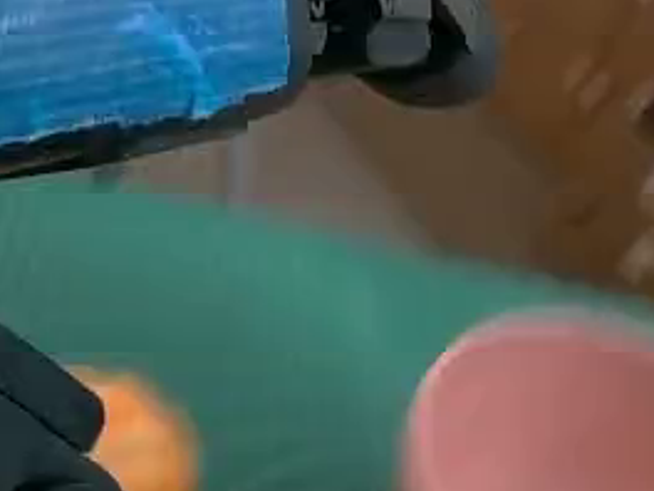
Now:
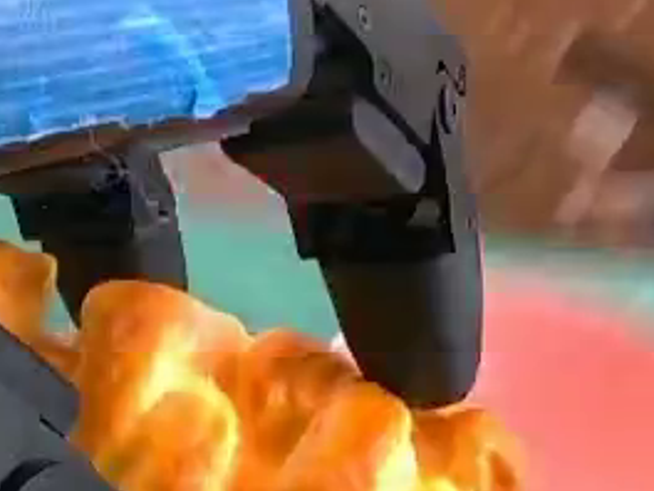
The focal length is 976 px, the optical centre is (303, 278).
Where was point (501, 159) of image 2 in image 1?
[566, 206]
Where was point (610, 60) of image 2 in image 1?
out of view
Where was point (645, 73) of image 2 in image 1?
out of view
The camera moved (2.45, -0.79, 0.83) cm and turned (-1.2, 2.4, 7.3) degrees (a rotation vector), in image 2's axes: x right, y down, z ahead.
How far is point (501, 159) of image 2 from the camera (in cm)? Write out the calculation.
Same point in image 1: (566, 206)
Lens distortion: small
Without the rotation = (566, 206) rotated by (1.2, -2.4, -7.3) degrees = (511, 156)
Disparity in x = 511 - 501 = 10 px
Pixels from centre = 511 - 303 = 208 px
Depth = (focal length * move right - pixels from centre * move ahead) / disparity = (976 * 2.45 - 208 * 0.83) / 10 = (2391.2 - 172.64) / 10 = 2218.56 / 10 = 221.9 cm
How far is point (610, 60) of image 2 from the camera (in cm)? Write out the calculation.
Same point in image 1: out of view, so can't triangulate
Depth by eye: about 208.8 cm
